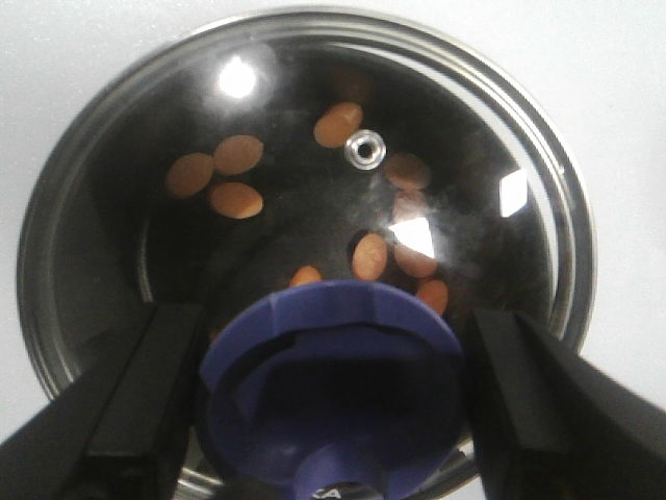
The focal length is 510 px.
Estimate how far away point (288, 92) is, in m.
0.224
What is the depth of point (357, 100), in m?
0.227
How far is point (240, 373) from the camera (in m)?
0.097
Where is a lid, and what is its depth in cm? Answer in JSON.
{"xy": [289, 146], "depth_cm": 24.0}
